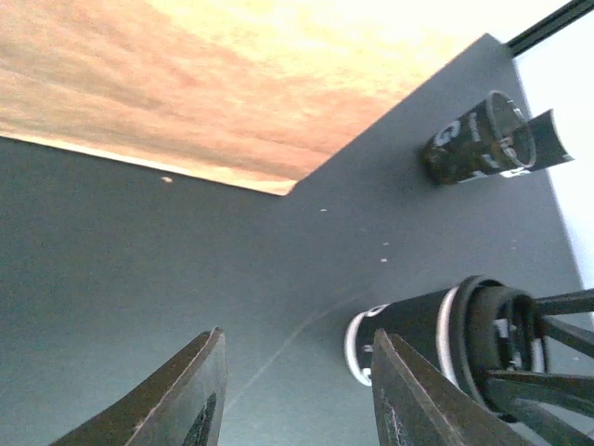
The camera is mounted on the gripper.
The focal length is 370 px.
Looking at the image, does the cup at (489,141) sit to the right of the end effector? Answer: yes
Robot, how far forward along the gripper's pointing direction is the cup at (489,141) from your fingertips? Answer: 0.291 metres ahead.
